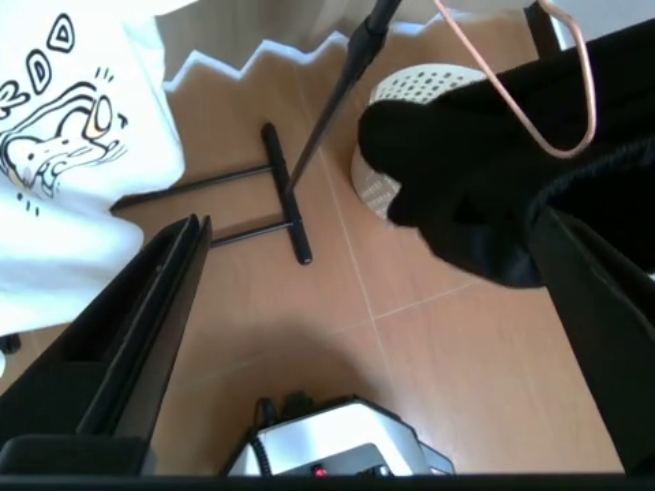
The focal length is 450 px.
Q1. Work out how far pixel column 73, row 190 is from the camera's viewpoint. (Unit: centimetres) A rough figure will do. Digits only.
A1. 56

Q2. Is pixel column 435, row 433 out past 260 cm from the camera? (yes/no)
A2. no

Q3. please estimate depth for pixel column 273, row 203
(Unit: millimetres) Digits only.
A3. 1268

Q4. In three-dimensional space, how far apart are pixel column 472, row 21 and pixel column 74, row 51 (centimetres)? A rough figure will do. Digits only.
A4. 141

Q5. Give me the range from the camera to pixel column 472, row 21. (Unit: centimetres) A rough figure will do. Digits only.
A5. 147

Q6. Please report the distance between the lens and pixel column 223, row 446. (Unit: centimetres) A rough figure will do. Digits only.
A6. 116

